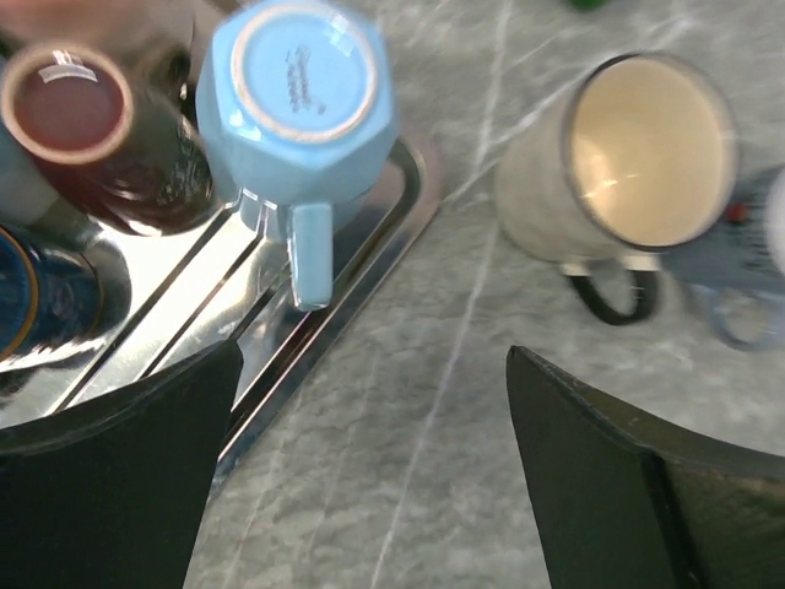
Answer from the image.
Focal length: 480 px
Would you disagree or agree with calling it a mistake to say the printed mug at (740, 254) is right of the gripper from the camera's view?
Disagree.
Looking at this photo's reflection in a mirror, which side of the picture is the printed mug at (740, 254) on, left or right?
Left.
